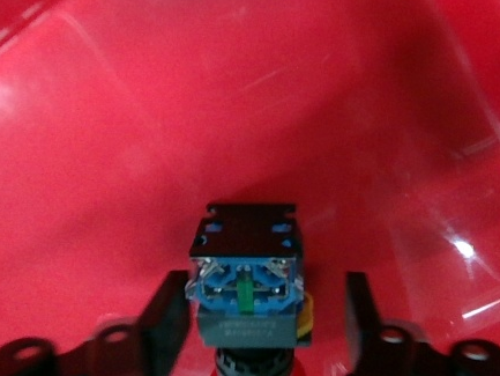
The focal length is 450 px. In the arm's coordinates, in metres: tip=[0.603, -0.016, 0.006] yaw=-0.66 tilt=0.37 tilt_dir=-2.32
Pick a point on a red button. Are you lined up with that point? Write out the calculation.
Red button: pixel (246, 274)
Spot straight below the gripper: (266, 293)
Error right in the picture ≈ -0.004 m
Error up in the picture ≈ 0.026 m
Picture right, in the arm's axes = (cos(yaw), sin(yaw)) = (cos(-0.66), sin(-0.66)) = (0.790, -0.613)
Picture up, in the arm's axes = (-sin(yaw), cos(yaw)) = (0.613, 0.790)
Move = error right × picture right + error up × picture up = -0.004 × (0.790, -0.613) + 0.026 × (0.613, 0.790) = (0.013, 0.023) m
New position = tip + move = (0.603, -0.016) + (0.013, 0.023) = (0.616, 0.007) m
Length of the move = √(0.013² + 0.023²) = 0.026 m
Lined up (within 0.02 m)? 0.026 ≥ 0.02, so no
